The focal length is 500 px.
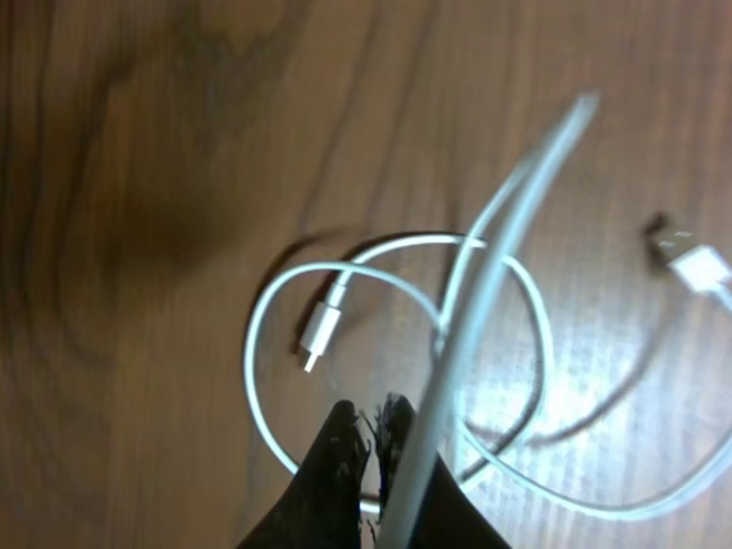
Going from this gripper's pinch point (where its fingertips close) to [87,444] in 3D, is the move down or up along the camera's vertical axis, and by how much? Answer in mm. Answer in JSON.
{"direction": "down", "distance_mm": 27}

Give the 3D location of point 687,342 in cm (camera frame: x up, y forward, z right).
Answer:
(-2.6, 19.0, 12.3)

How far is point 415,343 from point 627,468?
100 mm

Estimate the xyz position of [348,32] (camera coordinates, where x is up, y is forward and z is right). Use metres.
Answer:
(0.082, 0.167, -0.006)

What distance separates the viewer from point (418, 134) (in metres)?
0.173

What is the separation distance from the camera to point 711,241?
0.186 m

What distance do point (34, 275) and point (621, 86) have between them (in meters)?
0.217

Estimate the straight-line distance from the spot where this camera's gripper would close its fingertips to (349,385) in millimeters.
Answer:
86

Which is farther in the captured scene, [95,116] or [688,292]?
[688,292]

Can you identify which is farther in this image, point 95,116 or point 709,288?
point 709,288

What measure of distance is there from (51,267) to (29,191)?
2.6 cm

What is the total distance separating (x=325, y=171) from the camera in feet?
0.563

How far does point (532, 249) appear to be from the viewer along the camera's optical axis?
181 mm

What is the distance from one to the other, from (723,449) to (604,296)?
0.082 m

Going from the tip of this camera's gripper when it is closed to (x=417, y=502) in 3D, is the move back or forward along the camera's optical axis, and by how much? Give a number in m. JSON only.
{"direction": "back", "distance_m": 0.035}

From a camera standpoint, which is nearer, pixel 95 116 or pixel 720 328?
pixel 95 116

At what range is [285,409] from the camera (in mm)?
180

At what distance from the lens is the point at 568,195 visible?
0.589ft

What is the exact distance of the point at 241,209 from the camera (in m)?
0.171

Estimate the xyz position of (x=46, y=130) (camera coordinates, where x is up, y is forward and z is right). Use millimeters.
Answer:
(48, 163, -107)

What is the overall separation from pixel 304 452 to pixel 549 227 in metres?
0.122

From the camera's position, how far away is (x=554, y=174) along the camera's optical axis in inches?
7.02

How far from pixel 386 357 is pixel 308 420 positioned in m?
0.037

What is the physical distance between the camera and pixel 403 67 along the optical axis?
0.557 ft

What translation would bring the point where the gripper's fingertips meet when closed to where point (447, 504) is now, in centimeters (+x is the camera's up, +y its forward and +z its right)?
(0.7, -3.5, 1.1)
